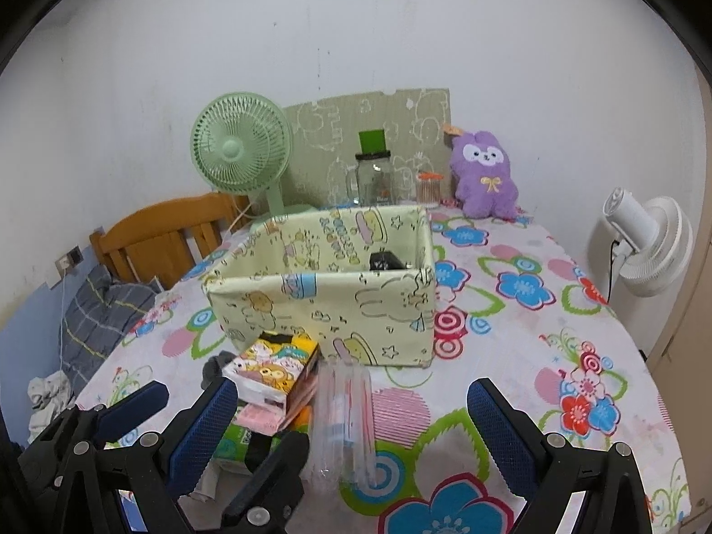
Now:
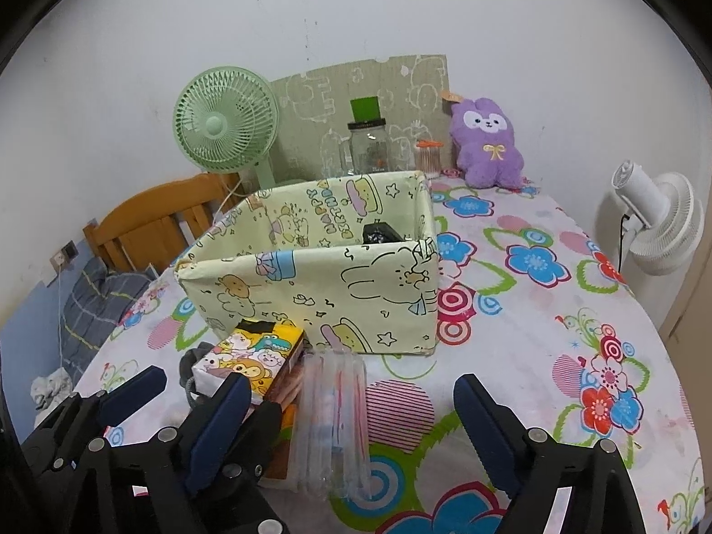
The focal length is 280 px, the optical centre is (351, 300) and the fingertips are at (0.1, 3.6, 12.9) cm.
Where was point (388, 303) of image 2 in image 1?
[393, 320]
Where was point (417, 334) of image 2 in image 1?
[416, 348]
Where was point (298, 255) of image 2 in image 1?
[320, 277]
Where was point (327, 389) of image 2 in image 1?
[339, 394]
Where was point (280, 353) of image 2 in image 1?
[299, 360]
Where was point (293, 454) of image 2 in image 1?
[309, 448]
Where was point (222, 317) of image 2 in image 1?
[244, 328]
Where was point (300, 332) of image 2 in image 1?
[315, 344]
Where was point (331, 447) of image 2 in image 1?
[343, 441]
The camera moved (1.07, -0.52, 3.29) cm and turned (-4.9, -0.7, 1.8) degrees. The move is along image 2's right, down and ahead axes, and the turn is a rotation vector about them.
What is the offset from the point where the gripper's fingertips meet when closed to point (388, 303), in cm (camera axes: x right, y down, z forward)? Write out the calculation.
Match in image 1: (393, 320)
Lens distortion: small
Without the rotation = (393, 320) rotated by (4.9, 0.7, -1.8) degrees = (397, 295)
Shift in x = 397 - 388 = 9 px, too small to triangulate
Depth ~ 17.4 cm
Right of the camera = (x - centre x) * depth / focal length = (388 - 351) * 17.4 / 280 = 2.3 cm
Down from the camera = (y - centre y) * depth / focal length = (303 - 300) * 17.4 / 280 = 0.2 cm
From the fingertips = (right, down, depth) - fingertips = (2.3, 0.2, 17.4) - (0.1, 3.6, 12.9) = (2.2, -3.4, 4.5) cm
If I closed now, would that point be between the fingertips? no
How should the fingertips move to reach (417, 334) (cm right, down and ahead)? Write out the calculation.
Match in image 1: (416, 348)
Lens distortion: small
Without the rotation = (416, 348) rotated by (4.9, 0.7, -1.8) degrees = (420, 322)
Shift in y = 322 - 334 = -12 px
Pixels from centre = 322 - 300 = 22 px
Depth = (focal length * move down - pixels from centre * move ahead) / shift = (280 * (-0.52) - 22 * 3.29) / (-12) = (-145.6 - 72.38) / (-12) = -217.98 / (-12) = 18.2 cm
Right of the camera = (x - centre x) * depth / focal length = (417 - 351) * 18.2 / 280 = 4.3 cm
Down from the camera = (y - centre y) * depth / focal length = (334 - 300) * 18.2 / 280 = 2.2 cm
From the fingertips = (right, down, depth) - fingertips = (4.3, 2.2, 18.2) - (0.1, 3.6, 12.9) = (4.2, -1.4, 5.3) cm
If I closed now, would that point be between the fingertips? no
